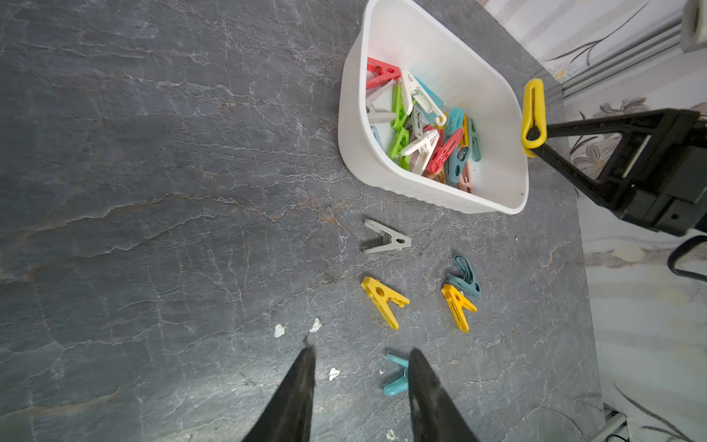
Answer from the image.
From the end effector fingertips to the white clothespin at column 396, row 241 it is 15.7 cm.
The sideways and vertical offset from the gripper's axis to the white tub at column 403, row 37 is 4.6 cm right and 12.8 cm up.
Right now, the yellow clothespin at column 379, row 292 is 13.9 cm from the gripper tips.
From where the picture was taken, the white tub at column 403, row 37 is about 25.1 cm away.
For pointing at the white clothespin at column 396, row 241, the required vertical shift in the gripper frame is down.
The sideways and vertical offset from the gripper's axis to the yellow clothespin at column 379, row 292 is 1.9 cm right and 7.5 cm down.
